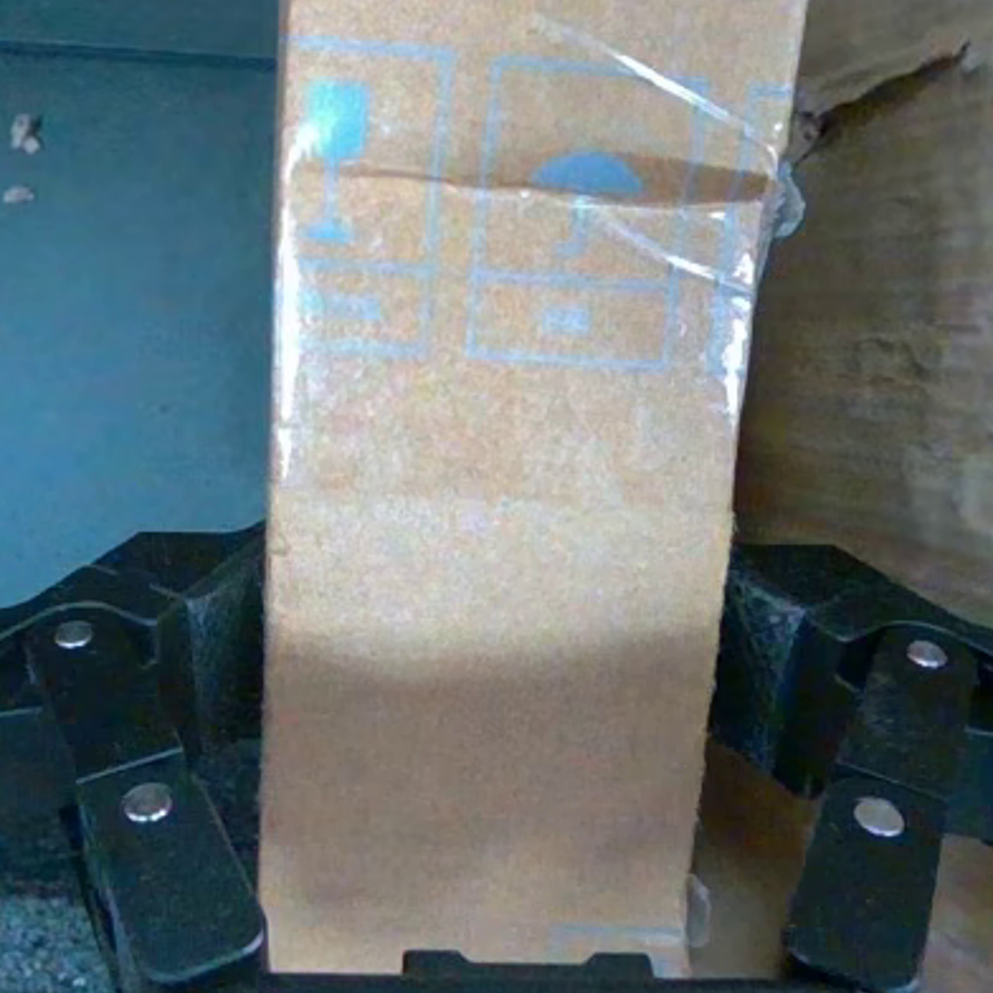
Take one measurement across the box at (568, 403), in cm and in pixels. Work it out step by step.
Physical size ≈ 5.0 cm
Edge pixels: (275, 396), (738, 408)
Size in the image = √((738 - 275)² + (408 - 396)²) = 463 px
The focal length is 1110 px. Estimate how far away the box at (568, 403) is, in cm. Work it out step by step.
Depth = focal length × physical size / size in the image = 1110 × 5.0 / 463 = 12.0 cm
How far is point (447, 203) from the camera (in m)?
0.116
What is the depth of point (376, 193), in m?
0.115
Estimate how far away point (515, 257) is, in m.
0.117
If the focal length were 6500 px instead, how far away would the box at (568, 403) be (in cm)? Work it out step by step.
Depth = focal length × physical size / size in the image = 6500 × 5.0 / 463 = 70.2 cm
